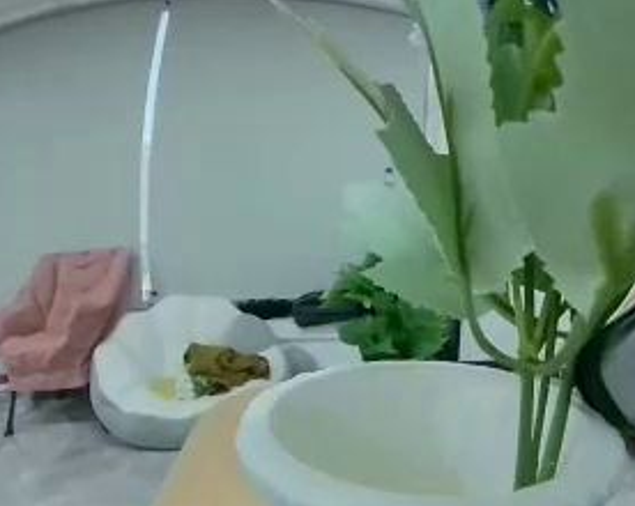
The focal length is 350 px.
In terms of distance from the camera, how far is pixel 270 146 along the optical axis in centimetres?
233.4

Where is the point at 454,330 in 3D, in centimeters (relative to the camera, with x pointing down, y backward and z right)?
(37.2, -165.2, 68.7)

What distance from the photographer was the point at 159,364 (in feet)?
5.485

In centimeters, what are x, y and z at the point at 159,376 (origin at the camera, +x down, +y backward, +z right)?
(54.2, -162.5, -78.2)

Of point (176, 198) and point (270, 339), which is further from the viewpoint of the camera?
point (176, 198)

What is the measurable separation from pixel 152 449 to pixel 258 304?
110.1 cm

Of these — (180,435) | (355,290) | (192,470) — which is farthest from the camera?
(180,435)

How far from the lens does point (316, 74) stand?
2371 millimetres

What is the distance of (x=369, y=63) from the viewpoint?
2.387m

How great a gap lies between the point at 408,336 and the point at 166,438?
47.18 inches

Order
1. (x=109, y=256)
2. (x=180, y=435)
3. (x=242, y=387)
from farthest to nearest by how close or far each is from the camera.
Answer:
(x=109, y=256)
(x=242, y=387)
(x=180, y=435)

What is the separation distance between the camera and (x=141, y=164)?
89.65 inches

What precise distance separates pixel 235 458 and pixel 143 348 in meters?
1.437

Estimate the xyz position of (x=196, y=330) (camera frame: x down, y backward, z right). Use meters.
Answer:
(0.373, -1.834, -0.639)

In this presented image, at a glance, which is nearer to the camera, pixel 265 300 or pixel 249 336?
pixel 249 336

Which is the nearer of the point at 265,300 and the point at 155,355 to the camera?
the point at 155,355

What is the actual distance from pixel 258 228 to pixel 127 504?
5.489 ft

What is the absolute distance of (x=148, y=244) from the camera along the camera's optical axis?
225.2 cm

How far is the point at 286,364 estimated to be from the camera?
175.6cm

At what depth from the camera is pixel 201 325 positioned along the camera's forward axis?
186.0cm

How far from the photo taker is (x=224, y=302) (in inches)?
78.44

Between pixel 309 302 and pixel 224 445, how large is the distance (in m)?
1.620

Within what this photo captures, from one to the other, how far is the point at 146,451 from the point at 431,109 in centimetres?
254.7
